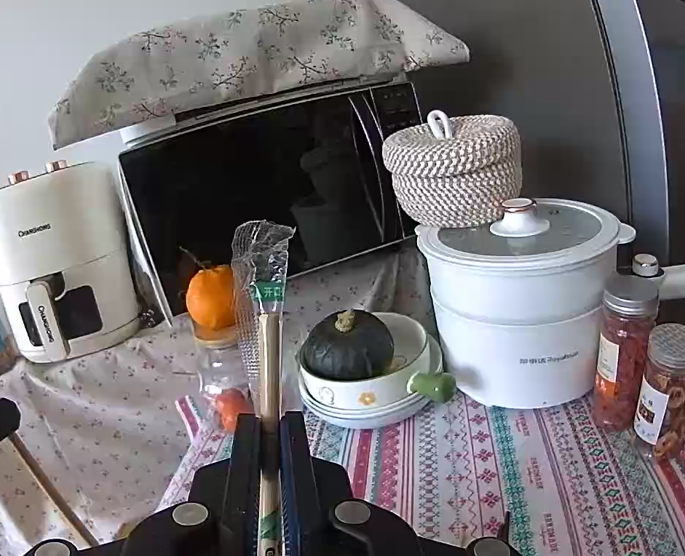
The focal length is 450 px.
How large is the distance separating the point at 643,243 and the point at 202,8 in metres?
0.896

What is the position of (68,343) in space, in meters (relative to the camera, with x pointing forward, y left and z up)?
(0.541, 0.383, -0.089)

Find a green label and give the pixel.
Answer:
[269, 292]

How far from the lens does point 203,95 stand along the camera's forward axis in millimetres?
511

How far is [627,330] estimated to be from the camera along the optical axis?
1.136ft

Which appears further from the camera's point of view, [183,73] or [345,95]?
[345,95]

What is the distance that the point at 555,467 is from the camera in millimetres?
363

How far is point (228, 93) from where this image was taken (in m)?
0.525

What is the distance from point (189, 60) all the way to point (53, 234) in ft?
1.018

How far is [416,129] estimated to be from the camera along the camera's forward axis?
21.60 inches

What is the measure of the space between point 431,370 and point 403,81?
42.9 cm

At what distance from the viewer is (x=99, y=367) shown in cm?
59.8

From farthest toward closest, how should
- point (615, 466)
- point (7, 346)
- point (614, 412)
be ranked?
1. point (7, 346)
2. point (614, 412)
3. point (615, 466)

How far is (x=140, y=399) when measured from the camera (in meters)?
0.629

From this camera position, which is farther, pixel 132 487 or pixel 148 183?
pixel 132 487

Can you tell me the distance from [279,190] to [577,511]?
526mm

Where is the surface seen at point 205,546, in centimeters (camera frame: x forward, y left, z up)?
(6.4, 2.2, -4.6)

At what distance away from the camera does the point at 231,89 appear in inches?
20.71
